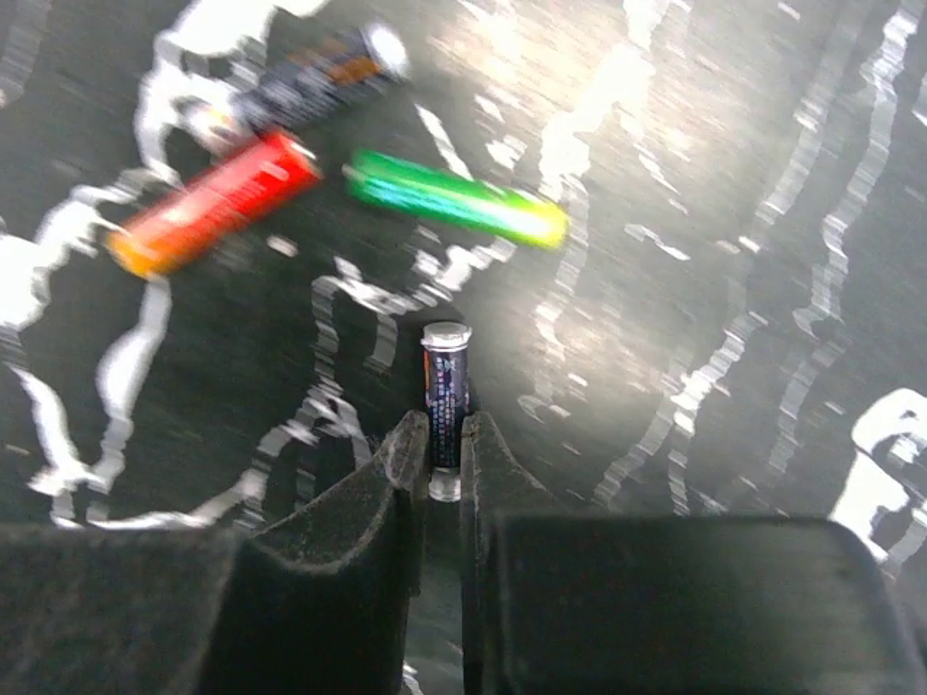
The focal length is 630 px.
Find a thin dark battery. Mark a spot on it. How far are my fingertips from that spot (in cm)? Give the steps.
Where the fingertips would meet: pixel (444, 428), depth ~ 14.9 cm
Thin dark battery: pixel (346, 71), depth ~ 12.1 cm
Ahead = object depth - fingertip depth = 12.1 - 14.9 = -2.8 cm
Right of the fingertips ~ -1.8 cm
Down from the fingertips ~ -7.2 cm
Straight-line distance = sqrt(ahead**2 + right**2 + down**2) = sqrt((-2.8)**2 + (-1.8)**2 + (-7.2)**2) = 7.9 cm
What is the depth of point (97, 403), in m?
0.14
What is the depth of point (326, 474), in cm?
15.6
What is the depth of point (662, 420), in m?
0.16
